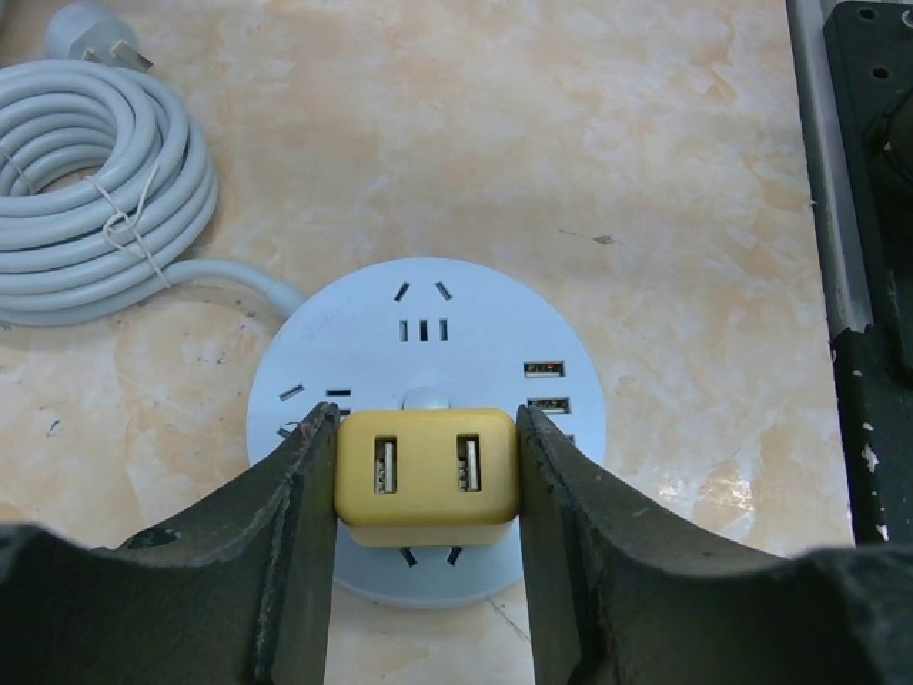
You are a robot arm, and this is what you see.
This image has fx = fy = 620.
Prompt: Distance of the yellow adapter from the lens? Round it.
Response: 13 centimetres.

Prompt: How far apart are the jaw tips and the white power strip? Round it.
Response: 5 centimetres.

